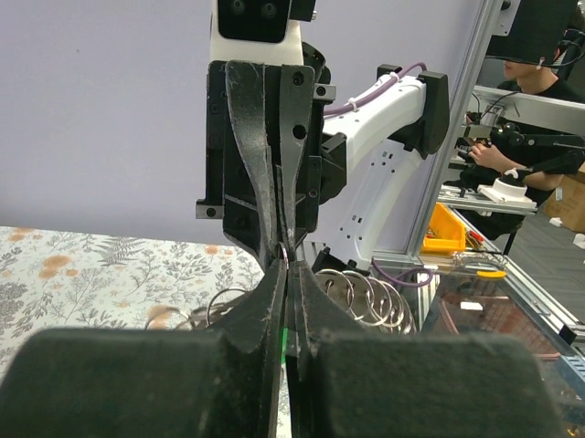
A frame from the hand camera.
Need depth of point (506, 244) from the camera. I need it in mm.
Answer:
About 1807 millimeters
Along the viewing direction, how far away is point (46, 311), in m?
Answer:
About 0.567 meters
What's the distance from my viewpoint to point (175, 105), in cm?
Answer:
About 73.6 centimeters
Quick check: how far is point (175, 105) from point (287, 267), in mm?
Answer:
About 703 millimeters
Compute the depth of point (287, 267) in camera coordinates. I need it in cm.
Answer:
About 13.2 centimeters
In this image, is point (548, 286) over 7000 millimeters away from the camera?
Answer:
Nope
